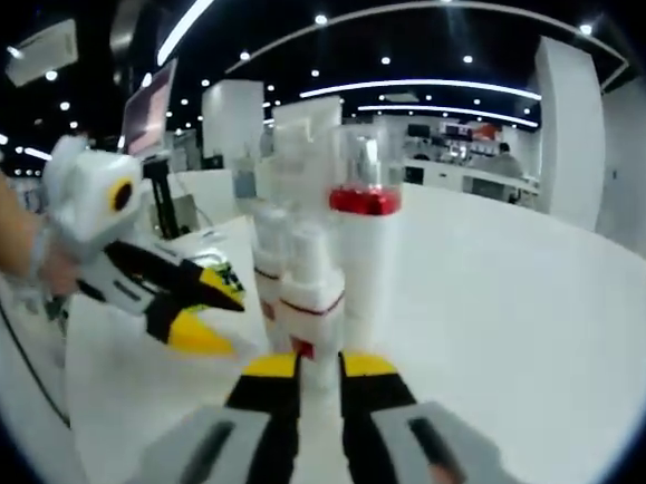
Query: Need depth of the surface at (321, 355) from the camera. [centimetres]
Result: Roughly 12.0 centimetres
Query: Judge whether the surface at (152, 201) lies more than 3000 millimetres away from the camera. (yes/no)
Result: No
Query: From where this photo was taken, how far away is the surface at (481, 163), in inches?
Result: Roughly 101.7 inches
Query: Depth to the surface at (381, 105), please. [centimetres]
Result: Roughly 463.9 centimetres
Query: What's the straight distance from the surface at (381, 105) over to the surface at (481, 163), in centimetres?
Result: Roughly 303.7 centimetres
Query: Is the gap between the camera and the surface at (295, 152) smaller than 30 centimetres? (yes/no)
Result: Yes
